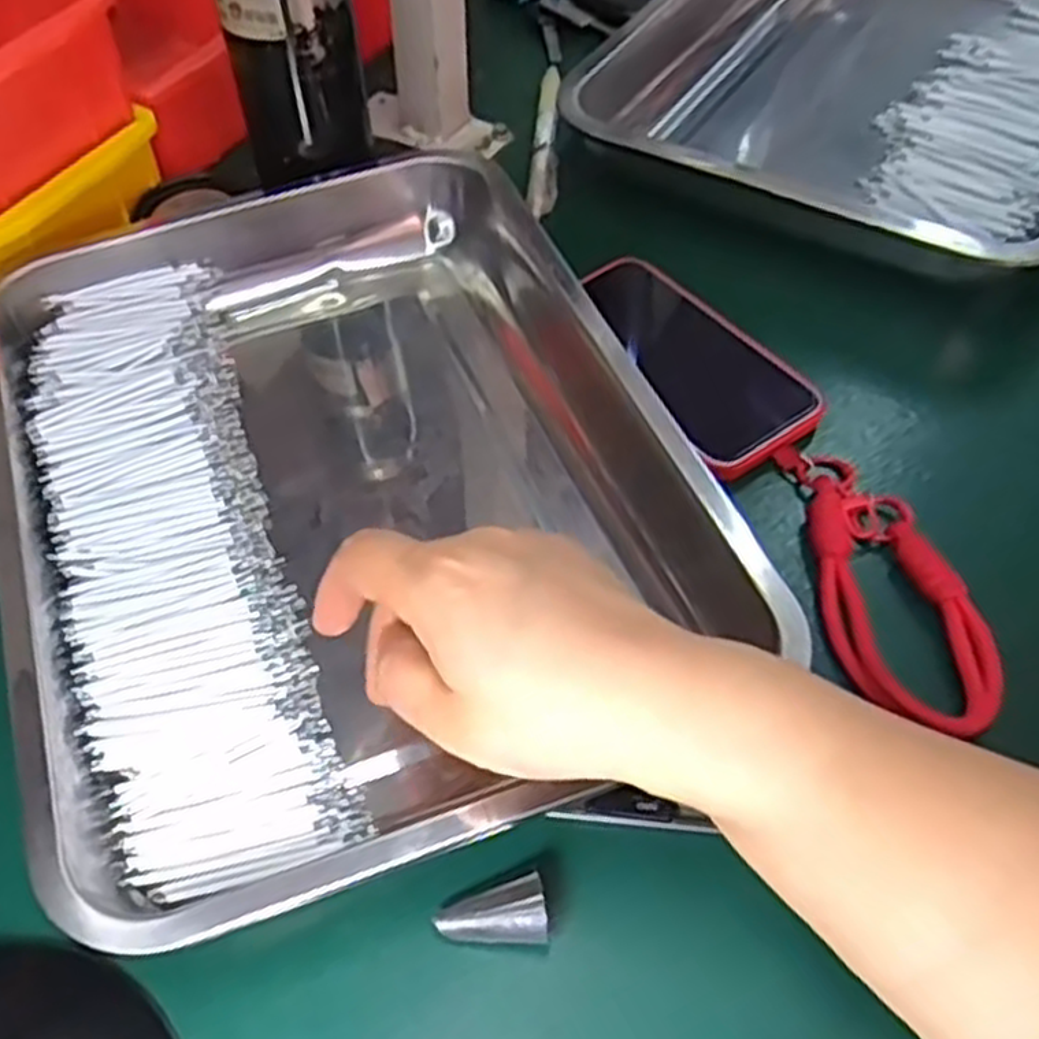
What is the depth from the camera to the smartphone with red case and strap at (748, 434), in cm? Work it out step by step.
Opposite edges: (645, 261), (967, 738)
Physical size across the line of sight ≈ 24.6 cm
Apparent size = √((967 − 645)² + (738 − 261)²) = 576 px
Focal length ≈ 980 px
Depth = focal length × physical size ÷ apparent size = 980 × 24.6 ÷ 576 = 41.9 cm
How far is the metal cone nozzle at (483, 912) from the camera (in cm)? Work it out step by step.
Opposite edges: (435, 930), (544, 886)
Physical size across the line of sight ≈ 3.8 cm
Apparent size = √((544 − 435)² + (930 − 886)²) = 118 px
Depth = focal length × physical size ÷ apparent size = 980 × 3.8 ÷ 118 = 31.6 cm
